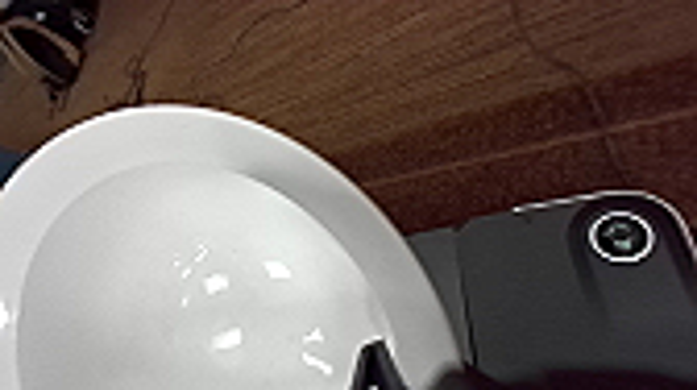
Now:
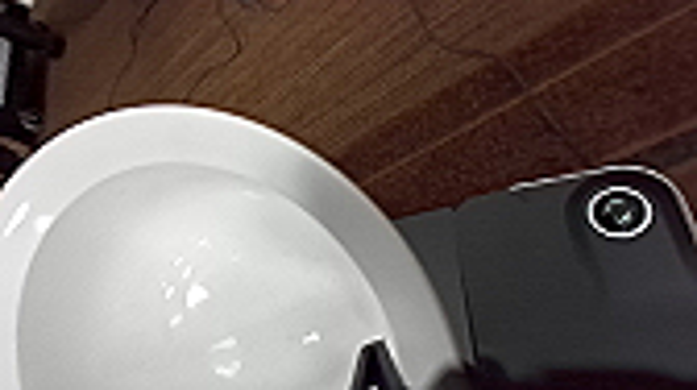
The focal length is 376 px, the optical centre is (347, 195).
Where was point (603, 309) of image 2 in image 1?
out of view
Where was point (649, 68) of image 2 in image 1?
out of view
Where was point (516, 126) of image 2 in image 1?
[588, 161]
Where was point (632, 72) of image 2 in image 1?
out of view
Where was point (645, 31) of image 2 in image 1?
out of view
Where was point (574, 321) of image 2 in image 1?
out of view
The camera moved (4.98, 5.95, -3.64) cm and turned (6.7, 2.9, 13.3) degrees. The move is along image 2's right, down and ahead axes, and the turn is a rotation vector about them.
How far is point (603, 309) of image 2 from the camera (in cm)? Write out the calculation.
In image 1: out of view, so can't triangulate
Depth ≈ 37.3 cm
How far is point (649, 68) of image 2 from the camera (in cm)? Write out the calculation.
In image 1: out of view, so can't triangulate
Depth ≈ 62.8 cm
